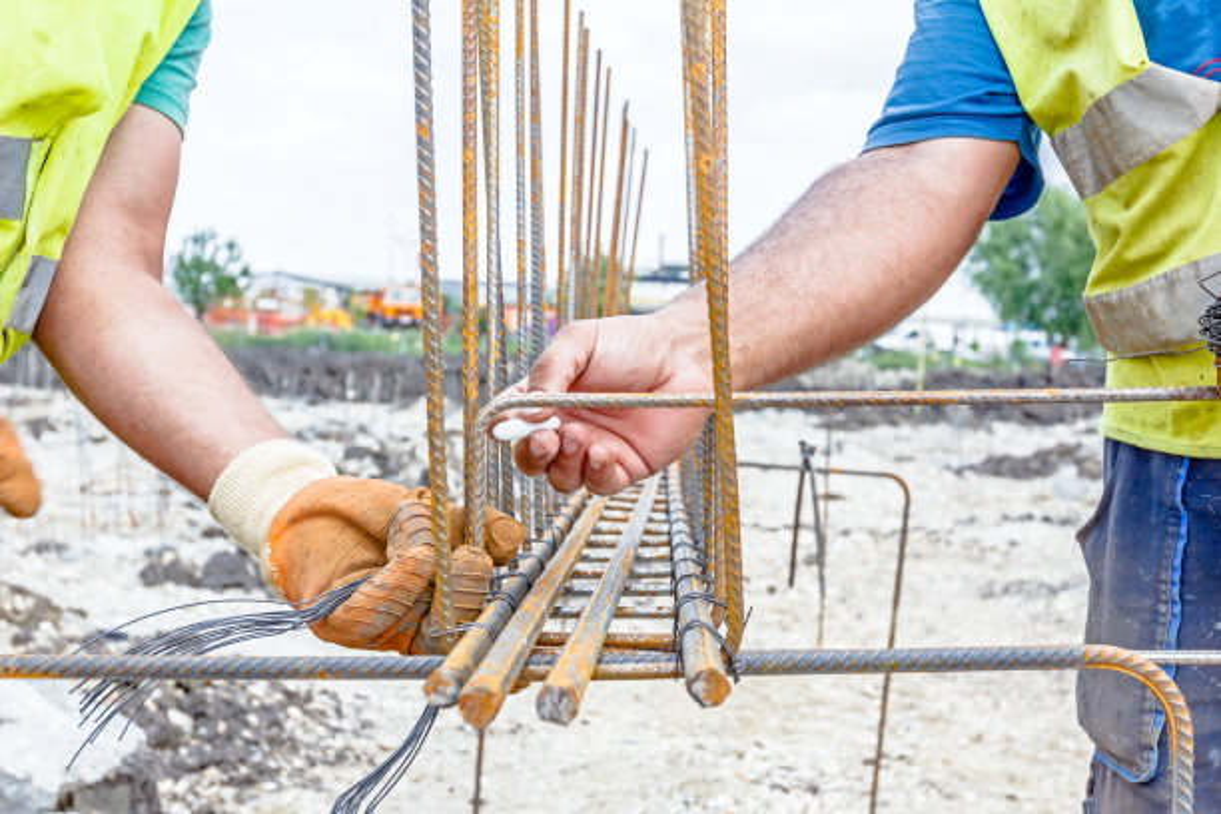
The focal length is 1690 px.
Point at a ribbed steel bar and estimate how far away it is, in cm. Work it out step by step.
Pixel: (818, 400)
Endpoints: (483, 417), (1214, 388)
Size in the image = √((1214 - 483)² + (417 - 388)²) = 732 px
Real size ≈ 40.3 cm
Depth = focal length · real size / size in the image = 1690 · 40.3 / 732 = 93.0 cm
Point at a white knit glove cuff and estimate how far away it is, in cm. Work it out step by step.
Pixel: (262, 487)
Endpoints: (222, 527), (308, 447)
Size in the image = √((308 - 222)² + (527 - 447)²) = 117 px
Real size ≈ 7.7 cm
Depth = focal length · real size / size in the image = 1690 · 7.7 / 117 = 111.2 cm
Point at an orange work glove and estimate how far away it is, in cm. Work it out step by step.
Pixel: (350, 541)
Endpoints: (218, 485), (481, 597)
Size in the image = √((481 - 218)² + (597 - 485)²) = 286 px
Real size ≈ 17.4 cm
Depth = focal length · real size / size in the image = 1690 · 17.4 / 286 = 102.8 cm
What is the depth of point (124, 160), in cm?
127.3
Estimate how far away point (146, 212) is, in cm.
127.7
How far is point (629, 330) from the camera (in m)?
1.093
